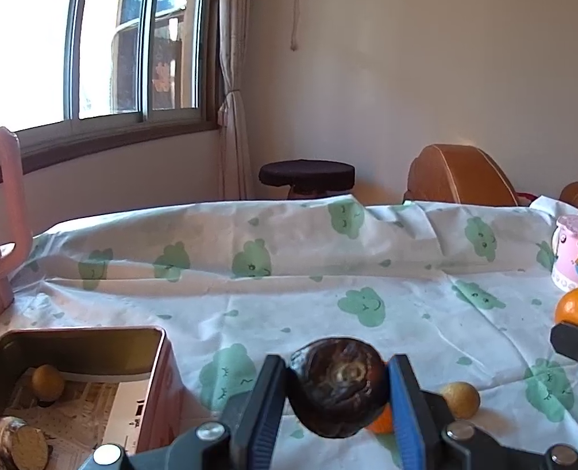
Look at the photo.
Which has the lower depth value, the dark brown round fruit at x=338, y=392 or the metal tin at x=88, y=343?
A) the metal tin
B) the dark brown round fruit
B)
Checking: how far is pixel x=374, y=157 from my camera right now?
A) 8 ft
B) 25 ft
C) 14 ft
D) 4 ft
A)
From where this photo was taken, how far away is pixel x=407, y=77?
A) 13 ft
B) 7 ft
B)
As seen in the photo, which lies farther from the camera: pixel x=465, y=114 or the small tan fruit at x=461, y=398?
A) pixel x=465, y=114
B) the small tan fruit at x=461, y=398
A)
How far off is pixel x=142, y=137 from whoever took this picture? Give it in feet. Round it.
5 ft
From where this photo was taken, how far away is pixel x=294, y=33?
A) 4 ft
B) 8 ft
B)
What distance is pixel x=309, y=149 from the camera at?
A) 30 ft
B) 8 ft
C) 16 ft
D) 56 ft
B)
